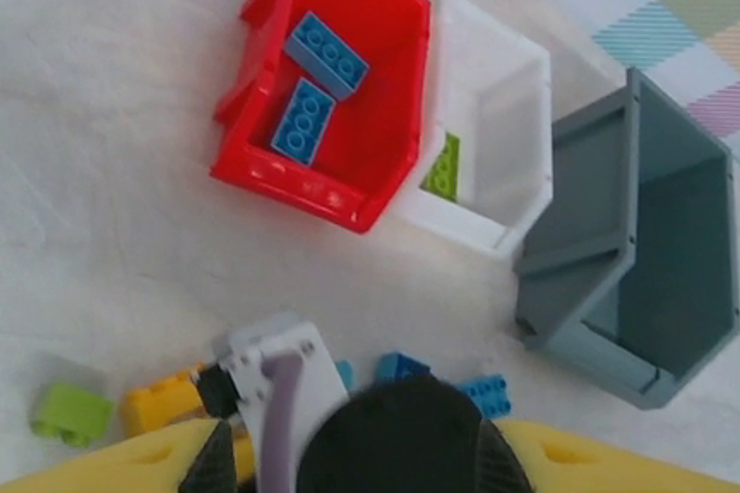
Would you need to add to the lime green brick at pixel (71, 413)'s x-coordinate to reach the centre's x?
Answer: Yes.
After turning this image a quarter turn counterclockwise, is the lime green brick at pixel (71, 413) below or above the blue brick at pixel (329, 60)?
Answer: Below.
When handing tools across in bottom-to-top image order, which of the lime green brick at pixel (71, 413) or the blue brick at pixel (329, 60) passes over last?
Answer: The blue brick.
If the photo were a map with north at the top, would the lime green brick at pixel (71, 413) be south of the blue brick at pixel (329, 60)?
Answer: Yes.
